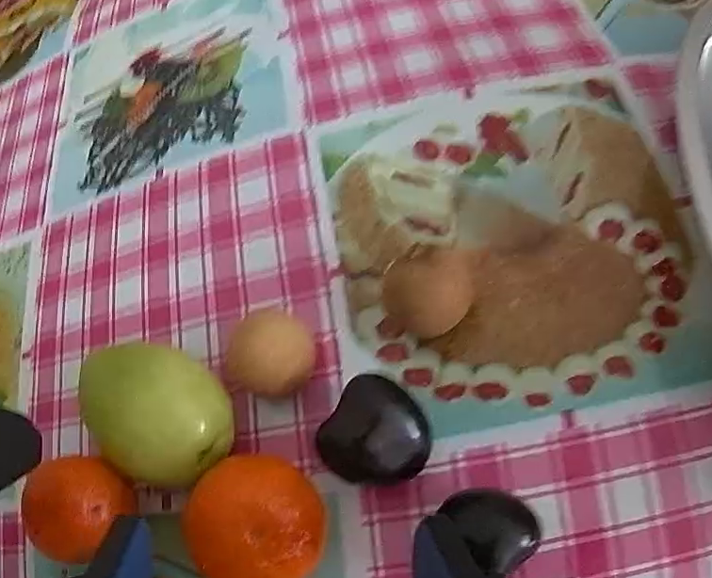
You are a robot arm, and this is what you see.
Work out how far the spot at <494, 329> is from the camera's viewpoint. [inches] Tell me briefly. The estimated depth of the spot at <494, 329> from the camera is 6.5 inches.
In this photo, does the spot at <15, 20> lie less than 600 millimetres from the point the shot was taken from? yep
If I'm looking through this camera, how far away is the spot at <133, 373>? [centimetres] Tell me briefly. Looking through the camera, the spot at <133, 373> is about 14.7 centimetres away.
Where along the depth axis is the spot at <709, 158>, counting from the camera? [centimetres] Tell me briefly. In this image, the depth of the spot at <709, 158> is roughly 14.0 centimetres.
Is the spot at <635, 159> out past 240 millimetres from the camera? nope
